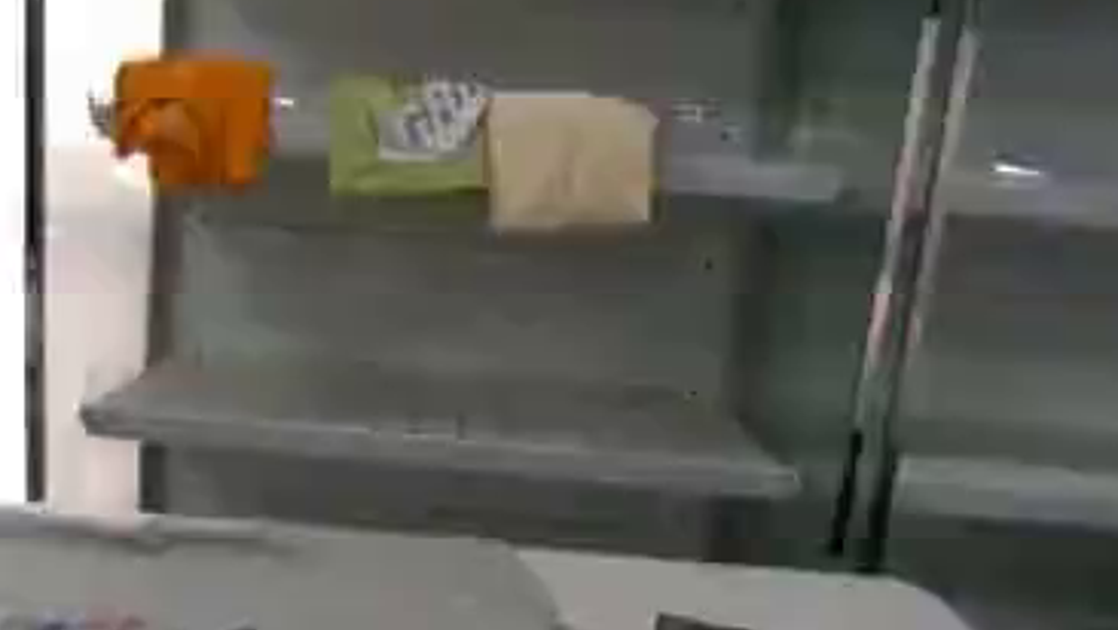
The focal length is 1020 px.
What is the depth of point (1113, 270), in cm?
155.8
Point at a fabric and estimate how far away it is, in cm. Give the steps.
Location: (566, 139)
Edges: (490, 162), (652, 162)
Apparent size = 652 − 490 = 162 px
True size ≈ 18.9 cm
Distance from the camera = focal length × true size / apparent size = 1020 × 18.9 / 162 = 119.0 cm
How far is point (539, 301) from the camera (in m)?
1.587
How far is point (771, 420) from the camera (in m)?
1.461
